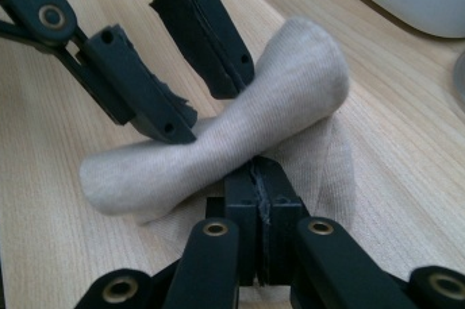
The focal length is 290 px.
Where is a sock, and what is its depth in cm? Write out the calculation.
Pixel: (235, 134)
Edges: (99, 210), (338, 48)
Size in the image = √((338 - 99)² + (210 - 48)²) = 289 px
True size ≈ 8.0 cm
Distance from the camera = focal length × true size / size in the image = 290 × 8.0 / 289 = 8.0 cm
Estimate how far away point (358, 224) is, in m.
0.11
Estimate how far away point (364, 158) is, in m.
0.13
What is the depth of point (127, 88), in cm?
7.3
